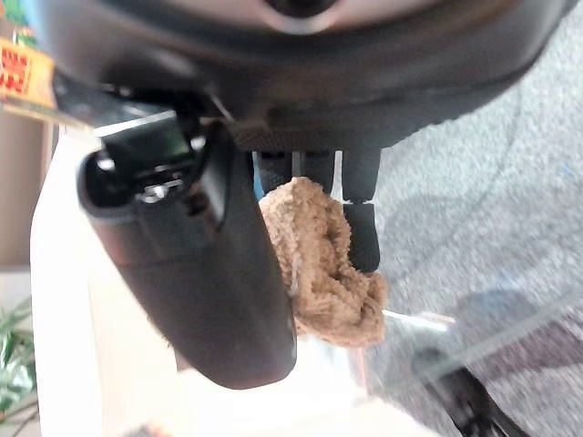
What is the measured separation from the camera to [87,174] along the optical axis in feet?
0.195

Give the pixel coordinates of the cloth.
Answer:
(320, 259)

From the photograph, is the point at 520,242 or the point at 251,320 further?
the point at 520,242

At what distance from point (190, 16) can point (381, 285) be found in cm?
11.3

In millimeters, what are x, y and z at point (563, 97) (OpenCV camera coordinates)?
(362, -171, 358)

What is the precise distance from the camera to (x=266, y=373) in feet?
0.300

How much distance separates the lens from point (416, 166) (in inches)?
18.77

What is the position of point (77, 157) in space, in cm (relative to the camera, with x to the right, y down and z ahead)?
(-28.2, -9.3, 36.8)

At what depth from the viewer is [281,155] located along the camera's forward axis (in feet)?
0.388

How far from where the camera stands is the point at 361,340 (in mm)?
105

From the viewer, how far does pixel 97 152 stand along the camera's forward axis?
62mm

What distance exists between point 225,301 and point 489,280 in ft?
1.516

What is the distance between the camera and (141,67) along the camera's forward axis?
0.048 meters

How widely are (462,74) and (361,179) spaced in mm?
70

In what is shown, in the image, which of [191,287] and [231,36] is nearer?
[231,36]

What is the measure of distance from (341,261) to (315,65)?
0.259 ft

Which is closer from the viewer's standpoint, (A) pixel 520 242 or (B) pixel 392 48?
(B) pixel 392 48

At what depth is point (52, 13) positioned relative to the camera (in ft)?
0.138
